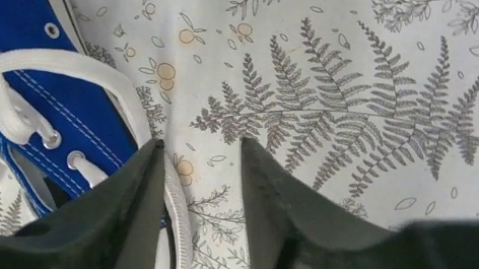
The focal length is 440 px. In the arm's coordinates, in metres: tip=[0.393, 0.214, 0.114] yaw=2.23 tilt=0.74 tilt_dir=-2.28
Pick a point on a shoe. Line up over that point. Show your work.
Shoe: pixel (66, 124)
Where the gripper would land: (238, 96)
Gap right in the picture ≈ -0.080 m
Gap up in the picture ≈ -0.007 m
Picture right, in the arm's axes = (cos(yaw), sin(yaw)) = (cos(2.23), sin(2.23)) = (-0.612, 0.790)
Picture up, in the arm's axes = (-sin(yaw), cos(yaw)) = (-0.790, -0.612)
Move = gap right × picture right + gap up × picture up = -0.080 × (-0.612, 0.790) + (-0.007) × (-0.790, -0.612) = (0.054, -0.059) m
Target = tip + move = (0.393, 0.214) + (0.054, -0.059) = (0.447, 0.155) m
Length of the move = √(0.054² + (-0.059)²) = 0.080 m
Lined up already (within 0.02 m)? 0.080 ≥ 0.02, so no
